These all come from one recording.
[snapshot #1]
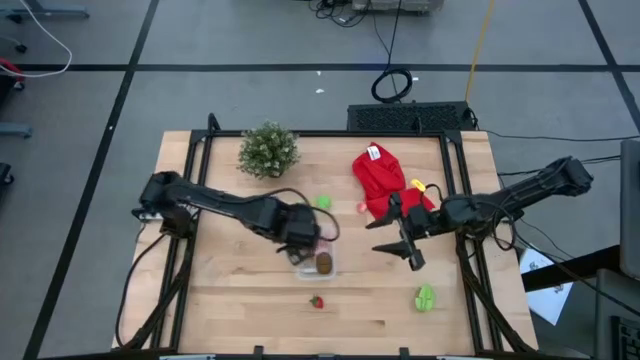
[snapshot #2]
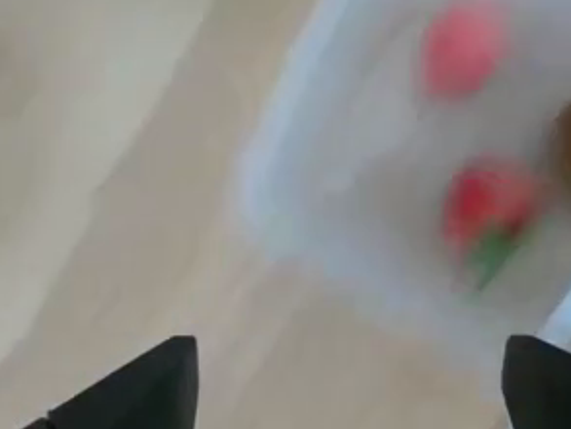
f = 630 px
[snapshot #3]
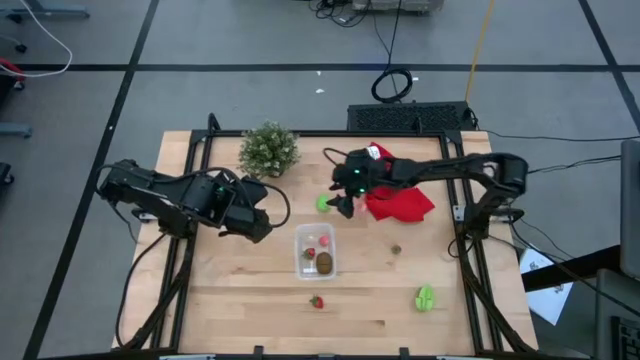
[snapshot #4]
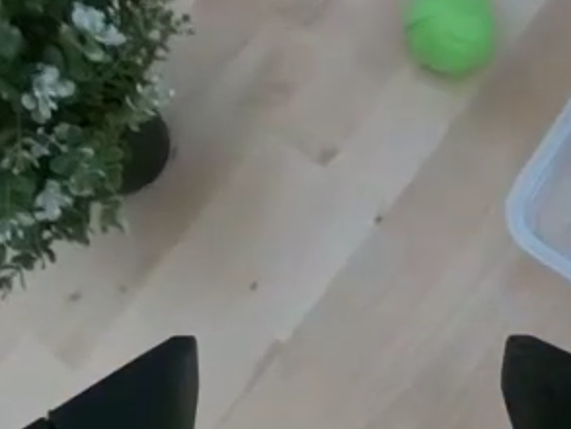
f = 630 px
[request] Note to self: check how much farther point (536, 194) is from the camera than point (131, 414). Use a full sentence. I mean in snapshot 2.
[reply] How much farther point (536, 194) is than point (131, 414) from the camera: 16.6 cm.
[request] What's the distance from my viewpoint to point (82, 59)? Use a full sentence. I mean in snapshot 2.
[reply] From where the picture was taken, point (82, 59) is about 26.5 cm away.
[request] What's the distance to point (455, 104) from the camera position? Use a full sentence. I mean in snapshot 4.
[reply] Point (455, 104) lies at roughly 37.9 cm from the camera.
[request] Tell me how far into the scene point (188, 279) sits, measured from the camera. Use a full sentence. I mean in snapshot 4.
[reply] Point (188, 279) is at a depth of 39.2 cm.
